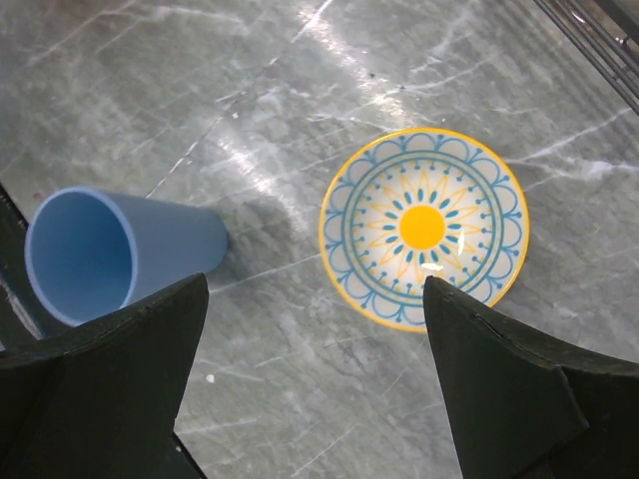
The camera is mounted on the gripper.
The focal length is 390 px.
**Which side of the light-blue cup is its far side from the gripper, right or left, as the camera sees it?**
left

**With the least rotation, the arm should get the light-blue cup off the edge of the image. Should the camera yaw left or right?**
right

